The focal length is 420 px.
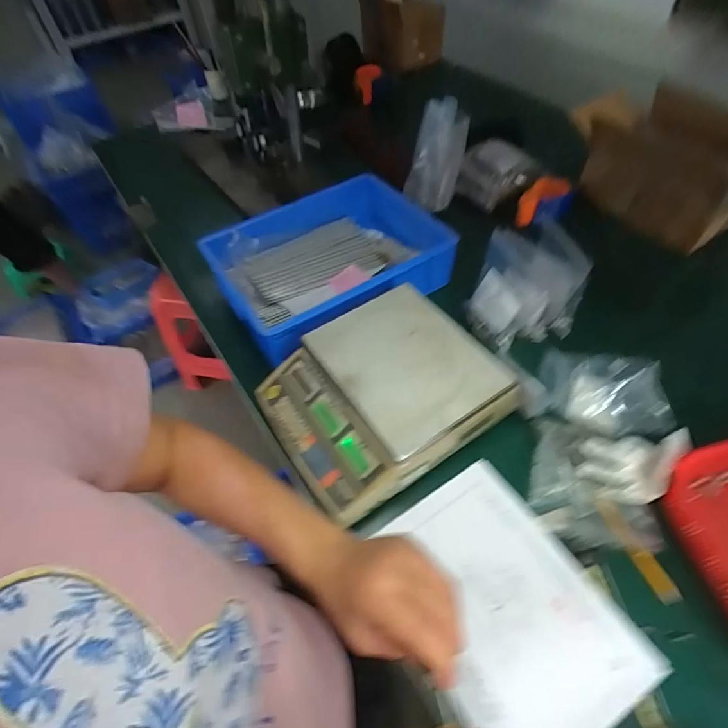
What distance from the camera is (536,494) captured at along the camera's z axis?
58.3 cm

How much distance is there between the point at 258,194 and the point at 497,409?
71.6cm

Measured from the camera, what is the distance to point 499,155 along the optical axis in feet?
3.007

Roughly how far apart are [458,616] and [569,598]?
13.52 inches

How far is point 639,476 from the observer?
1.801ft

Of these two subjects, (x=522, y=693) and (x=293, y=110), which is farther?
(x=293, y=110)

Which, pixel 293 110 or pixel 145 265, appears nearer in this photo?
pixel 293 110

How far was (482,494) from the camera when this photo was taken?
1.938ft

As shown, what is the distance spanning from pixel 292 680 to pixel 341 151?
1289 mm

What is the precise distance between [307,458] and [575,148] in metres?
0.996

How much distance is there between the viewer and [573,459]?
1.942 ft

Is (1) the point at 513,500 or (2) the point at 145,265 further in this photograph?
(2) the point at 145,265

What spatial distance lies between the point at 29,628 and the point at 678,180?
1073 millimetres

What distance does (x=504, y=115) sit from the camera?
1.030 m

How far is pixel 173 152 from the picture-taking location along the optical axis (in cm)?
105.0

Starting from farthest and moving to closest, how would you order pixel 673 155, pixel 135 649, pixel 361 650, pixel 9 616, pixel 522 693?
1. pixel 673 155
2. pixel 522 693
3. pixel 361 650
4. pixel 135 649
5. pixel 9 616

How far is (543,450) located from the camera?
61.3 centimetres

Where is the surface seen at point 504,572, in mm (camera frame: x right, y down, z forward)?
(180, 267, 531)

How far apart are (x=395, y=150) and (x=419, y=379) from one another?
1013mm

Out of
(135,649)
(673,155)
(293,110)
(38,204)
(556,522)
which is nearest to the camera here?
(135,649)

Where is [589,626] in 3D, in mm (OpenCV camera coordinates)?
(262, 306, 485)

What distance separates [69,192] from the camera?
140.8 centimetres

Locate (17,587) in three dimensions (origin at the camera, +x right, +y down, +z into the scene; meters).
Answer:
(-0.137, 0.088, 0.165)
